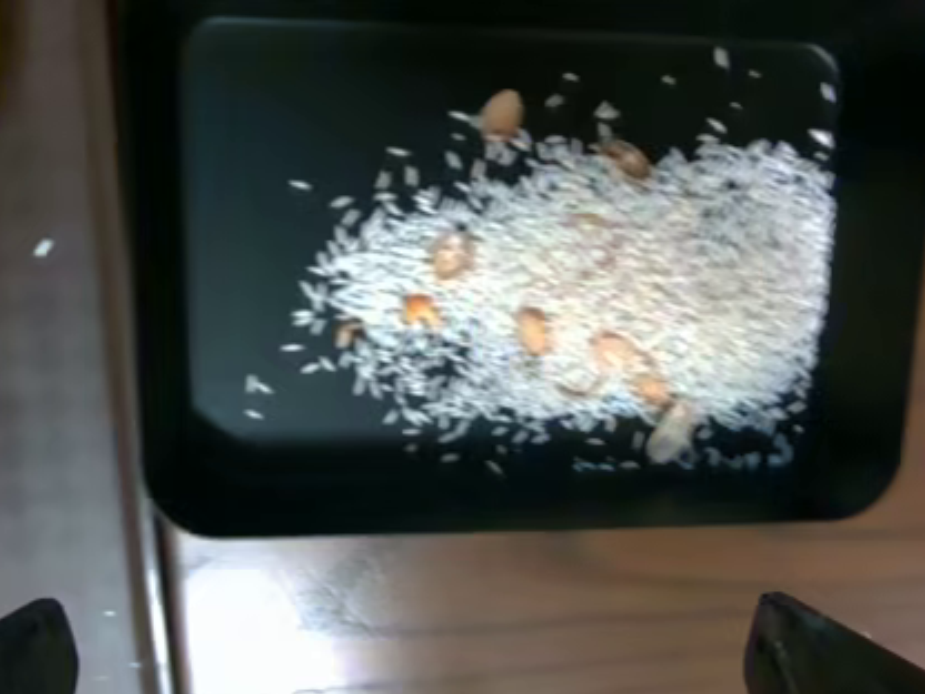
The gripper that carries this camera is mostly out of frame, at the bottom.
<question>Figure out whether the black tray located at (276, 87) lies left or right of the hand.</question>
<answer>left</answer>
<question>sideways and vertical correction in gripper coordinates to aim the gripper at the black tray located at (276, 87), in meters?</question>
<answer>left: 0.044 and up: 0.065</answer>
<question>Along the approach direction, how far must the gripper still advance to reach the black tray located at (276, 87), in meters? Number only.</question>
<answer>0.208</answer>
